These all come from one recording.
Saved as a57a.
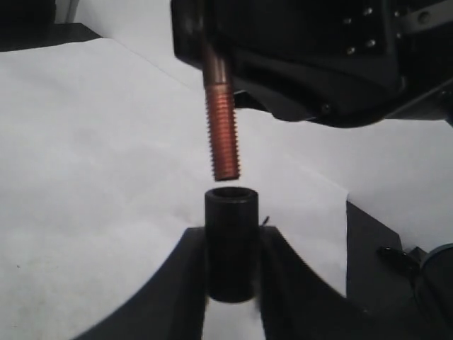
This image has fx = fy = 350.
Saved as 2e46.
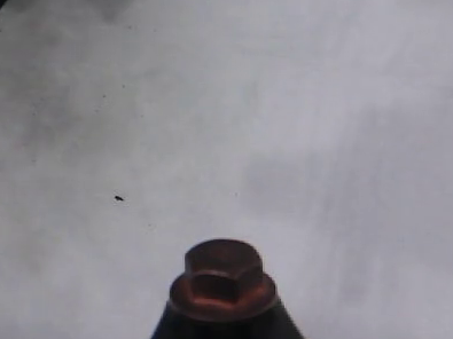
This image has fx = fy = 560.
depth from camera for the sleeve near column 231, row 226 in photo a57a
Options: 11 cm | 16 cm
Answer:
11 cm
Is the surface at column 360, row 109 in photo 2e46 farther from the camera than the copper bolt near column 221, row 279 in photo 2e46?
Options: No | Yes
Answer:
Yes
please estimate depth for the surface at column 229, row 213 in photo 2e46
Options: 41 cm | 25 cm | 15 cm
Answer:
25 cm
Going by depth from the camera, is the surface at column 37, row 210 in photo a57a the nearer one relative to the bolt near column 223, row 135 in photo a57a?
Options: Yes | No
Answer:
No
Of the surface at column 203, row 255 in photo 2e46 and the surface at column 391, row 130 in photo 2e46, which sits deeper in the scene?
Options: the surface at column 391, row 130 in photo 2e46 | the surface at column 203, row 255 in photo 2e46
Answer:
the surface at column 391, row 130 in photo 2e46
